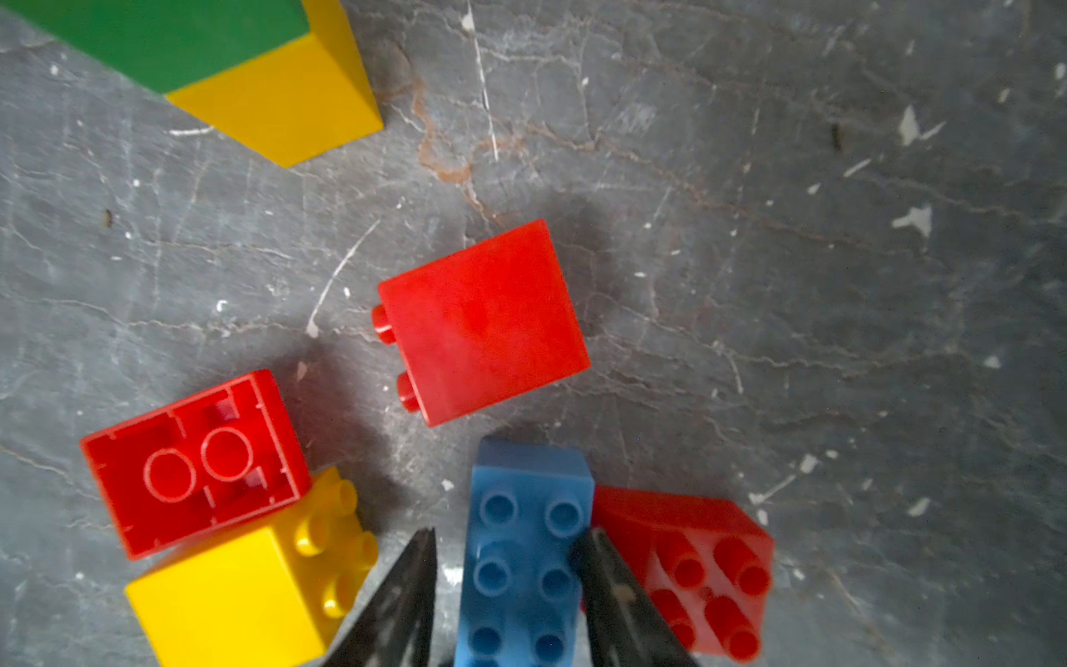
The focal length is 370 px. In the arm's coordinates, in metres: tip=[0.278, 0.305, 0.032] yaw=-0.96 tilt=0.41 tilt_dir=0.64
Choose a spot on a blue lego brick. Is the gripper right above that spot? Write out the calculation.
Blue lego brick: at (522, 554)
Where the gripper would land: (516, 547)
Gap right in the picture ≈ 0.002 m
Gap up in the picture ≈ -0.001 m
Picture right, in the arm's axes = (cos(yaw), sin(yaw)) = (cos(-0.96), sin(-0.96)) = (0.574, -0.819)
Picture up, in the arm's axes = (-sin(yaw), cos(yaw)) = (0.819, 0.574)
Move = gap right × picture right + gap up × picture up = 0.002 × (0.574, -0.819) + (-0.001) × (0.819, 0.574) = (0.000, -0.002) m
New position = tip + move = (0.278, 0.305) + (0.000, -0.002) = (0.278, 0.303) m
Distance to move = √(0.000² + (-0.002)²) = 0.002 m
Lined up (within 0.02 m)? 0.002 < 0.02, so yes
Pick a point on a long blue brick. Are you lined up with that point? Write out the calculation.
Long blue brick: at (520, 496)
Where the gripper would land: (516, 547)
Gap right in the picture ≈ 0.001 m
Gap up in the picture ≈ 0.012 m
Picture right, in the arm's axes = (cos(yaw), sin(yaw)) = (cos(-0.96), sin(-0.96)) = (0.574, -0.819)
Picture up, in the arm's axes = (-sin(yaw), cos(yaw)) = (0.819, 0.574)
Move = gap right × picture right + gap up × picture up = 0.001 × (0.574, -0.819) + 0.012 × (0.819, 0.574) = (0.010, 0.006) m
New position = tip + move = (0.278, 0.305) + (0.010, 0.006) = (0.288, 0.311) m
Distance to move = √(0.010² + 0.006²) = 0.012 m
Lined up (within 0.02 m)? 0.012 < 0.02, so yes
